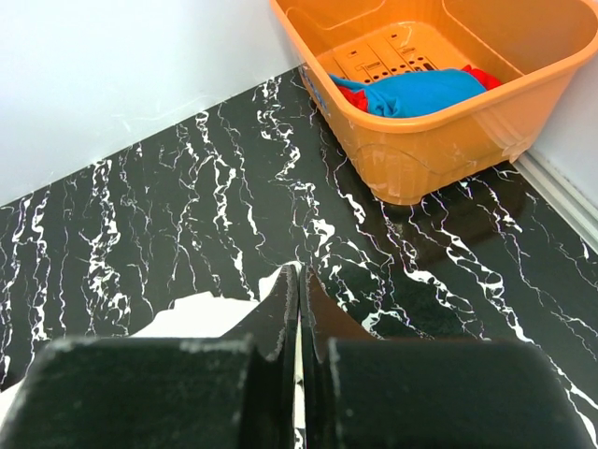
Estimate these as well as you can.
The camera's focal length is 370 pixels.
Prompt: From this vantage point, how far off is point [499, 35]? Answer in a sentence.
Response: From the viewpoint of this photo, point [499, 35] is 483 millimetres away.

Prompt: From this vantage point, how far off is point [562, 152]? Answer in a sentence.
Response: From the viewpoint of this photo, point [562, 152] is 456 millimetres away.

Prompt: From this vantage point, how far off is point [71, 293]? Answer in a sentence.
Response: From the viewpoint of this photo, point [71, 293] is 555 millimetres away.

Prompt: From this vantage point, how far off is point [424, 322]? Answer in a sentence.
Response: From the viewpoint of this photo, point [424, 322] is 406 millimetres away.

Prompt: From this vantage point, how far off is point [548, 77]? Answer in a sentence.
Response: From the viewpoint of this photo, point [548, 77] is 335 millimetres away.

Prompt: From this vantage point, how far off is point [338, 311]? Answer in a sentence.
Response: From the viewpoint of this photo, point [338, 311] is 95 millimetres away.

